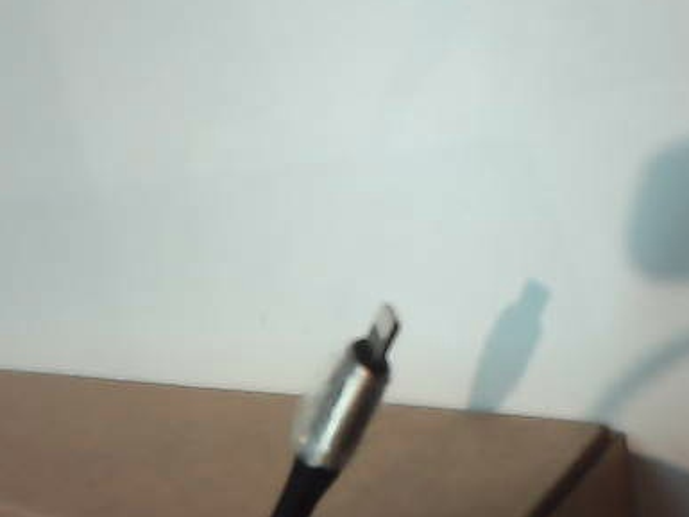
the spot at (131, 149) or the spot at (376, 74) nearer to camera The closer one is the spot at (376, 74).
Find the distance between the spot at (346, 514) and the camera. The spot at (346, 514) sits about 15.0 cm away.
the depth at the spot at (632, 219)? About 14.9 cm.
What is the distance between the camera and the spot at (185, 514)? That's 16.3 cm.
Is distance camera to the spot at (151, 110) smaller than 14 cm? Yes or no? no
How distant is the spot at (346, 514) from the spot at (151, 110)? Roughly 12.6 cm.
